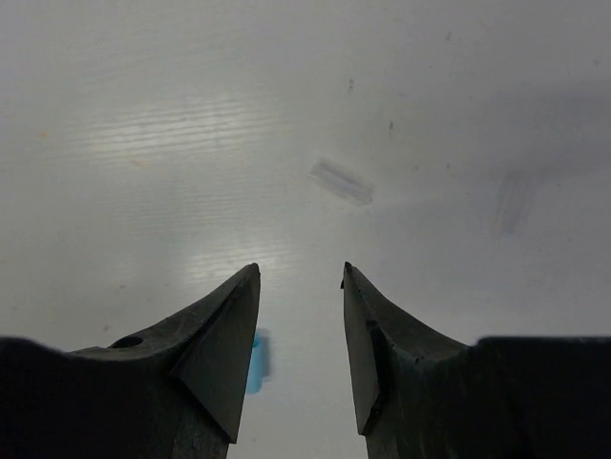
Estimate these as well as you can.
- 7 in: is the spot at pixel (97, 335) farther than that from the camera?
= Yes
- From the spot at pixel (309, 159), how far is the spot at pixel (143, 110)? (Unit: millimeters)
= 115
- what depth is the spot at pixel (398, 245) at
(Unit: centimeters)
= 25.4
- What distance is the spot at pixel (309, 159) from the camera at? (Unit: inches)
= 9.6
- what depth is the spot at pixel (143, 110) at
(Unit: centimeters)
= 24.7
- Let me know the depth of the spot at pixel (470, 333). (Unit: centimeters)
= 26.6
